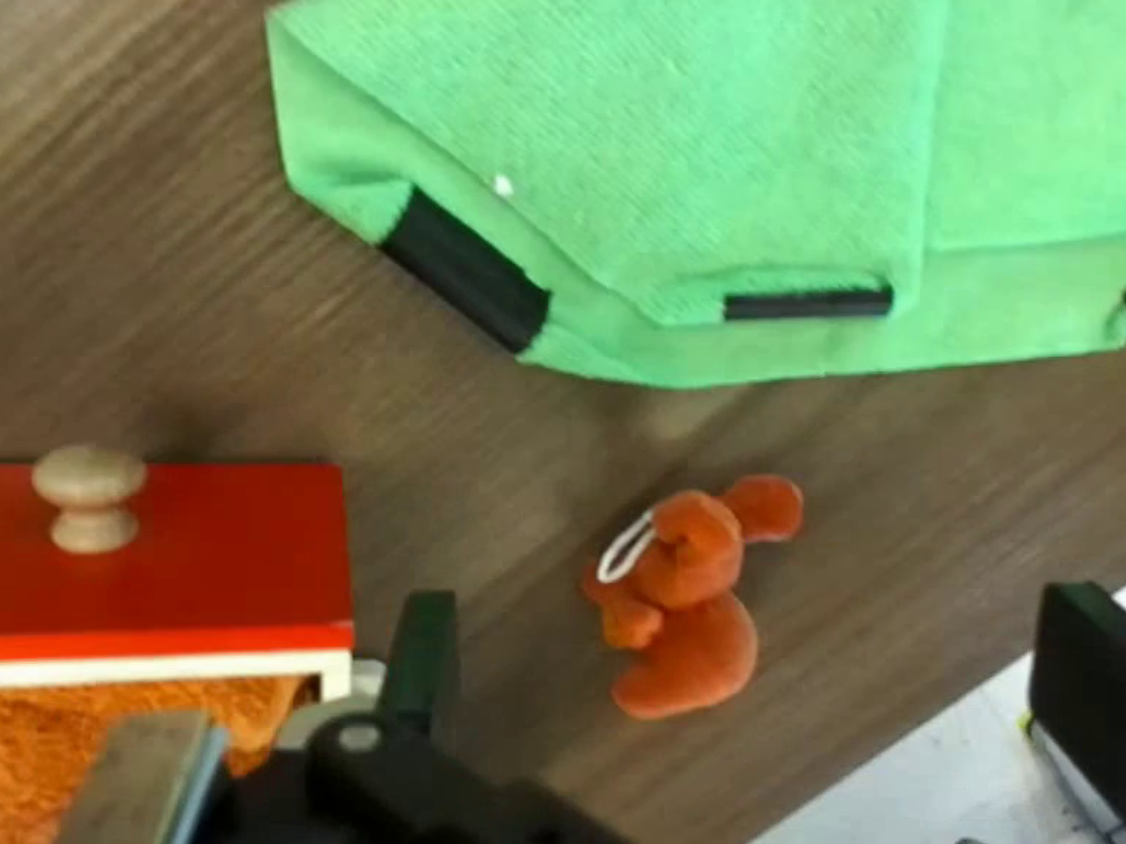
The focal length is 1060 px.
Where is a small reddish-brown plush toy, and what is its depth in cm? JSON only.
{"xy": [678, 618], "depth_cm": 31.6}
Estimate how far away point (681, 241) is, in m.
0.28
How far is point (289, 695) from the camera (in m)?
0.24
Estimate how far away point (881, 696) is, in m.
0.39
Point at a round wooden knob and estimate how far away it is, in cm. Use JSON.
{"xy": [84, 476], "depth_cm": 23.0}
